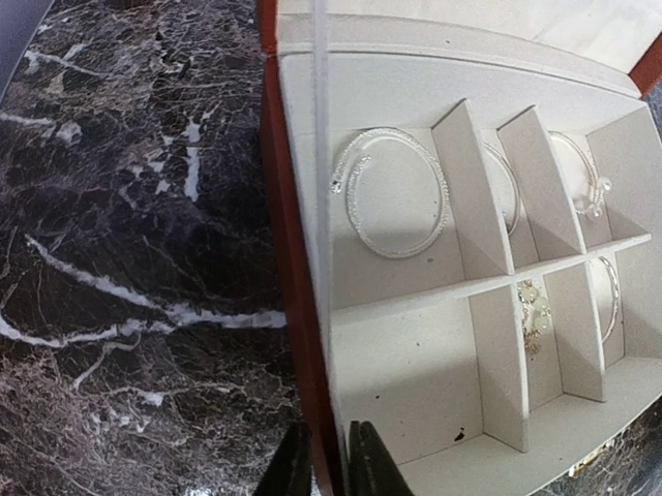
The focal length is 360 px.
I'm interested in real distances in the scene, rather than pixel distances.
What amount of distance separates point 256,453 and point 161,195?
122 mm

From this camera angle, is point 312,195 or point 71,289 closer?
point 312,195

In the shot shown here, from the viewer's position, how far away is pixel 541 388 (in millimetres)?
162

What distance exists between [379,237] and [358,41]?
8.3 centimetres

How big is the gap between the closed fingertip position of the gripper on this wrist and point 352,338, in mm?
58

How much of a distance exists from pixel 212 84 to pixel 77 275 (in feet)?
0.367

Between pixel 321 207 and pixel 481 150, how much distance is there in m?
0.086

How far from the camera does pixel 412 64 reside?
0.115 m

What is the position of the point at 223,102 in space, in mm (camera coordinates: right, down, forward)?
(-48, -71, 157)

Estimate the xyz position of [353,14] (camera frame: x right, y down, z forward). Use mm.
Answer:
(11, -84, 108)

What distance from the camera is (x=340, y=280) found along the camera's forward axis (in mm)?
150

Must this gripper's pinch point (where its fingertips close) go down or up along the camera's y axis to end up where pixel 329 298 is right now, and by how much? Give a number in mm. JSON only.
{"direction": "up", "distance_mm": 42}

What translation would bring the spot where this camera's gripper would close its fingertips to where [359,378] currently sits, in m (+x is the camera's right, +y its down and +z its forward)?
(0.014, 0.002, 0.053)

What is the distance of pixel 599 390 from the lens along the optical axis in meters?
0.135

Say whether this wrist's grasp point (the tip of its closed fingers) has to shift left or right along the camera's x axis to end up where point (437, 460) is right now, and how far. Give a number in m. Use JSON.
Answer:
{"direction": "right", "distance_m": 0.051}

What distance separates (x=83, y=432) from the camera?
0.123m

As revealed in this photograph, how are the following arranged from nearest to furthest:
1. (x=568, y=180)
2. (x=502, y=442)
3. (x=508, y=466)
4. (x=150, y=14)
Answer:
(x=508, y=466) → (x=502, y=442) → (x=150, y=14) → (x=568, y=180)

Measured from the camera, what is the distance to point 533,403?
16.0cm

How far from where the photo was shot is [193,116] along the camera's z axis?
0.154 meters

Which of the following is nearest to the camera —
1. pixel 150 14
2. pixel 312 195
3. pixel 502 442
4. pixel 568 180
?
pixel 312 195

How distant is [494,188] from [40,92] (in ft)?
0.774

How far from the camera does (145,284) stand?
14.0 cm

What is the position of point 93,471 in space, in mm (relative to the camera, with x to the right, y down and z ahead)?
(-109, 106, 121)

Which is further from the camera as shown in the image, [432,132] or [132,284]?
[432,132]

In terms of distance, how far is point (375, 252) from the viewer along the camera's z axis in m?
0.154

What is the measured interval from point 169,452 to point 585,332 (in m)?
0.210

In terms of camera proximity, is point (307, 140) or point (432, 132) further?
point (432, 132)
